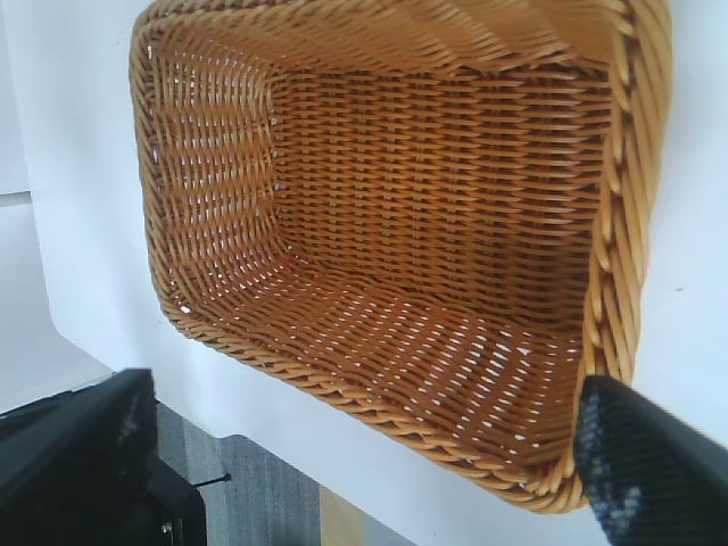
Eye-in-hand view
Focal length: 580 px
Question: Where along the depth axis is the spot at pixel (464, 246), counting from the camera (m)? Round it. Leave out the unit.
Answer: 0.30

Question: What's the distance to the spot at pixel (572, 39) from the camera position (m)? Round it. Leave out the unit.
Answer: 0.23

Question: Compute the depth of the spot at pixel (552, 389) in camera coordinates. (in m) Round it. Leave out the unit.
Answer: 0.24

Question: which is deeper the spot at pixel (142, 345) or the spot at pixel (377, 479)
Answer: spot at pixel (142, 345)

